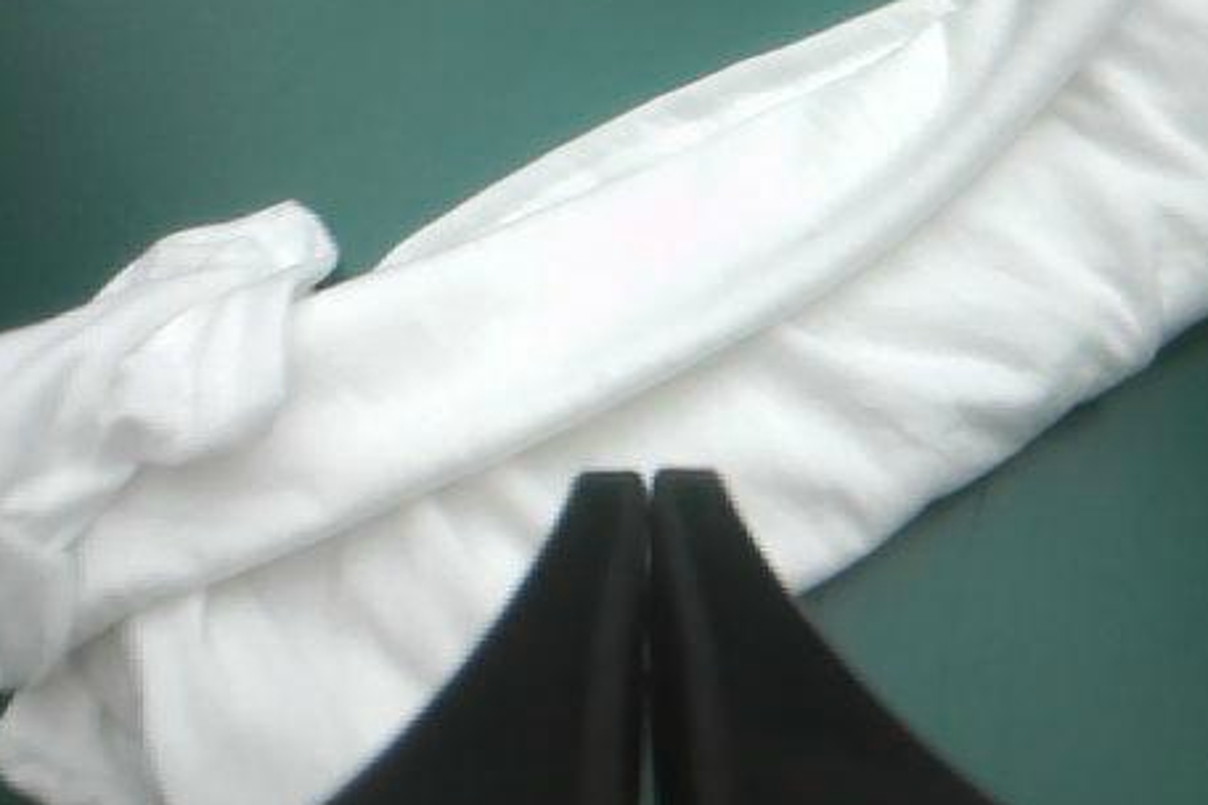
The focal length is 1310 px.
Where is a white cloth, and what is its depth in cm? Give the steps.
Position in the image: (841, 268)
Opposite edges: (604, 125), (844, 565)
Apparent size = sqrt((844 - 604)^2 + (565 - 125)^2) = 501 px
Physical size ≈ 13.8 cm
Depth = focal length * physical size / apparent size = 1310 * 13.8 / 501 = 36.1 cm
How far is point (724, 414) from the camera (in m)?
0.339
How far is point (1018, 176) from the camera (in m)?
0.367
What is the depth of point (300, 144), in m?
0.379
